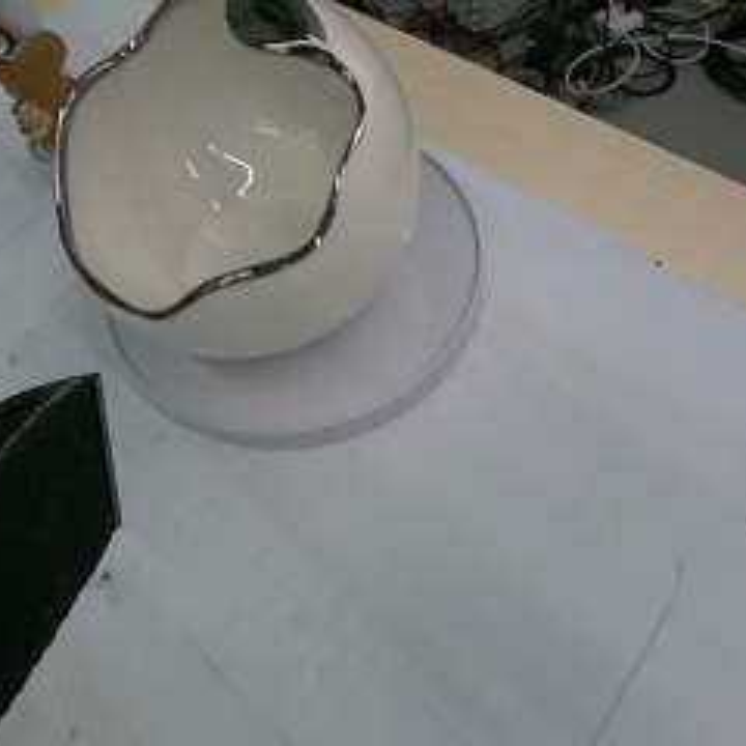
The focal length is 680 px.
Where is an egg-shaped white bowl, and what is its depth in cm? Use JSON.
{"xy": [237, 150], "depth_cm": 28.7}
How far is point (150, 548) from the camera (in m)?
0.257
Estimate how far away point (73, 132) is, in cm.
25.1
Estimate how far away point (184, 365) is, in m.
0.277
